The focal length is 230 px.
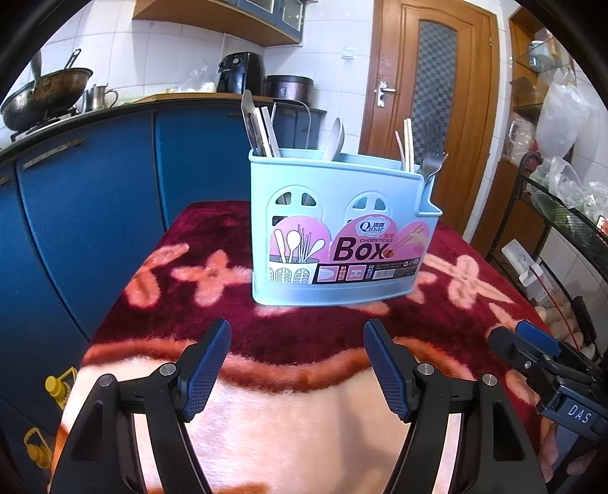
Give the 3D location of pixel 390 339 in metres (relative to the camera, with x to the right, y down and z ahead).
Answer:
(0.041, 0.036, 0.095)

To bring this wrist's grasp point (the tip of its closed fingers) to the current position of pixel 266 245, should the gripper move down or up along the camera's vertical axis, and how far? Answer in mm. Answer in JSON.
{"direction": "up", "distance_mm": 47}

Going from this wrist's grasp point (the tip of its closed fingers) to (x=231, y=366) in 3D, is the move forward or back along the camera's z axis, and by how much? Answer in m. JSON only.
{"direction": "forward", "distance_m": 0.029}

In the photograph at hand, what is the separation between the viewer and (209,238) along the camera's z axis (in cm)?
32.6

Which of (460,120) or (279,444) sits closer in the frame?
(279,444)

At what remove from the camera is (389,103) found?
113.8 centimetres

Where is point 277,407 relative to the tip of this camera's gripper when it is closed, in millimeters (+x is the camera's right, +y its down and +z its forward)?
(-15, 66, 6)

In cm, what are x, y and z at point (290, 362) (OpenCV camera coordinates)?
(-0.6, 7.9, 17.0)

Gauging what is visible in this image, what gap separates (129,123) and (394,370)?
2.125 ft

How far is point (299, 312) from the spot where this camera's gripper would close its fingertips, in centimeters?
9.3

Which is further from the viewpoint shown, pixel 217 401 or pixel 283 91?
pixel 283 91

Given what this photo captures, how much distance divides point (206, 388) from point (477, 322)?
0.920 ft

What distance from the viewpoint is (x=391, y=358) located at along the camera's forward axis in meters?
0.082

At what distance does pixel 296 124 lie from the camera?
3.722ft

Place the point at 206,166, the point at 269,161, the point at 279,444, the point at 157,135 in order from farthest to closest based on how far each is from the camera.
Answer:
the point at 206,166, the point at 157,135, the point at 269,161, the point at 279,444

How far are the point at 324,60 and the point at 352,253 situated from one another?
1.655m

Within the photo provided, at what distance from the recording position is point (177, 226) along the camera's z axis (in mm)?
353

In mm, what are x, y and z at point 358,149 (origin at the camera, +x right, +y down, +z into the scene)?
(398, -743, 1426)

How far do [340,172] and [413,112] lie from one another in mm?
1445

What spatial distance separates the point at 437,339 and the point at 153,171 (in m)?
0.693

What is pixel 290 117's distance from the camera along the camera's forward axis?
1.051 m

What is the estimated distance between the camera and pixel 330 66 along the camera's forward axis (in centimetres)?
117.4

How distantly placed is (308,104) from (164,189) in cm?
112.4

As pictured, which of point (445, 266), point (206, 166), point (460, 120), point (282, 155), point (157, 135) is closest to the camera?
point (282, 155)

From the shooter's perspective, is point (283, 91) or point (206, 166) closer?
point (206, 166)

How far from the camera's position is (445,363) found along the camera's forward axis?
0.548 ft

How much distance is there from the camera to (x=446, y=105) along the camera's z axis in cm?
100.3
